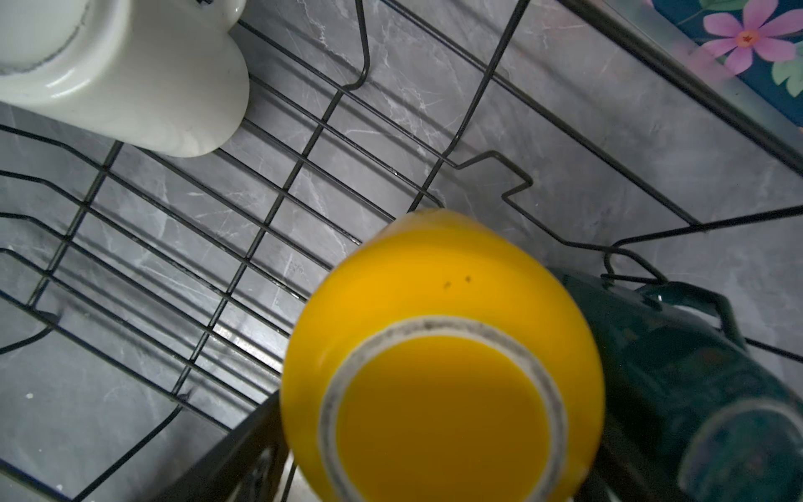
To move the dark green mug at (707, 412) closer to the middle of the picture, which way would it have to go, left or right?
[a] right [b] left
b

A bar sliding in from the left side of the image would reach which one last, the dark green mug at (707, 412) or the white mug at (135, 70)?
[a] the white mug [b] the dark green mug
b

